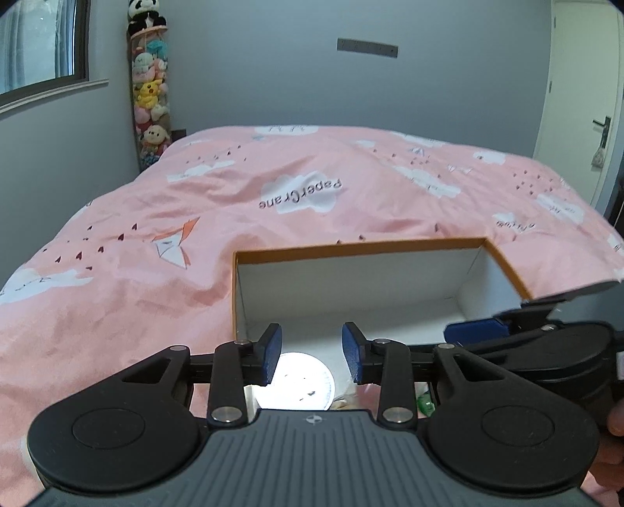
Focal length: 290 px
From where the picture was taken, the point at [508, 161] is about 37in away.
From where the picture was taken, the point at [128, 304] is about 10in away.
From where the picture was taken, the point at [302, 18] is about 56in away.
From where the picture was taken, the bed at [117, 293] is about 10in away.
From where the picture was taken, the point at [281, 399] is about 9in away.
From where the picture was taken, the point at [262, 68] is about 64in away.
